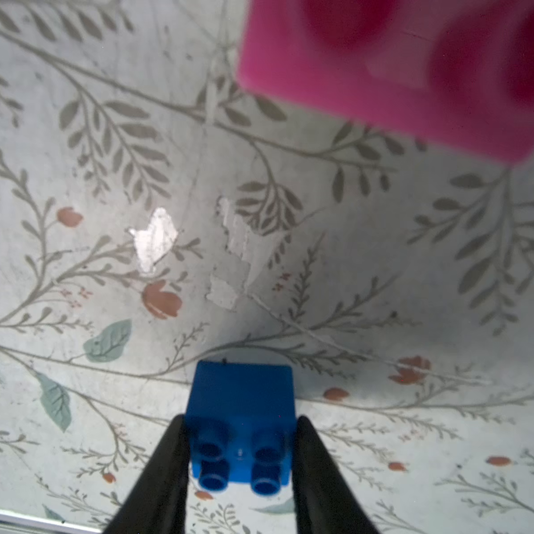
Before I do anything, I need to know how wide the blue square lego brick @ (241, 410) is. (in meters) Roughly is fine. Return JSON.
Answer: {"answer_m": 0.03}
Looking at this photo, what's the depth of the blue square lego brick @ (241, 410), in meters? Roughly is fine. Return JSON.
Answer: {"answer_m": 0.09}
